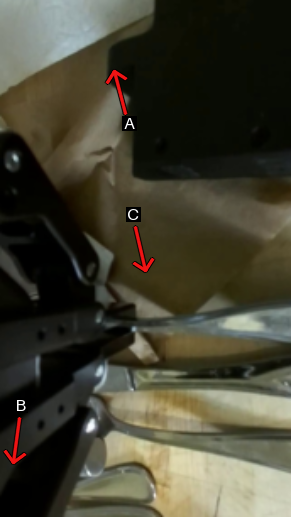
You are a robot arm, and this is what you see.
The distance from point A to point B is 131 mm.
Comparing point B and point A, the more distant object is point A.
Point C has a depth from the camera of 173 mm.
